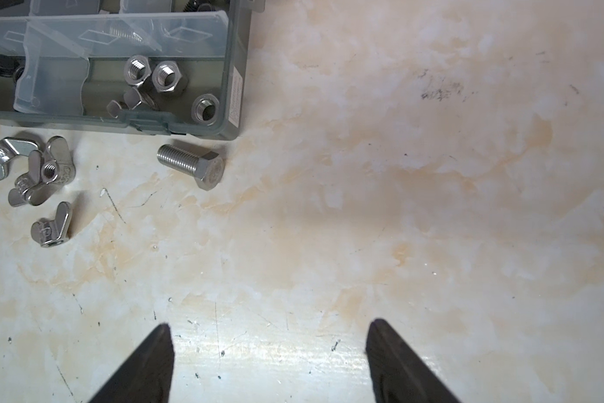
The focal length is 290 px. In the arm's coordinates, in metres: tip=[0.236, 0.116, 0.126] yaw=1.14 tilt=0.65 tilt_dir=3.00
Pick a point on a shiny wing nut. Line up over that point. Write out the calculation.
Shiny wing nut: pixel (48, 231)
Going straight down, the gripper lands at: (310, 280)
Gap right in the image ≈ -0.208 m
Gap up in the image ≈ 0.030 m
Image right, in the arm's axes = (cos(yaw), sin(yaw)) = (cos(1.14), sin(1.14)) = (0.418, 0.909)
Image up, in the arm's axes = (-sin(yaw), cos(yaw)) = (-0.909, 0.418)
Move = gap right × image right + gap up × image up = -0.208 × (0.418, 0.909) + 0.030 × (-0.909, 0.418) = (-0.114, -0.177) m
Goal = tip + move = (0.236, 0.116) + (-0.114, -0.177) = (0.122, -0.061) m
Distance to move = √((-0.114)² + (-0.177)²) = 0.211 m
Lined up before the move (within 0.02 m)? 0.211 ≥ 0.02, so no
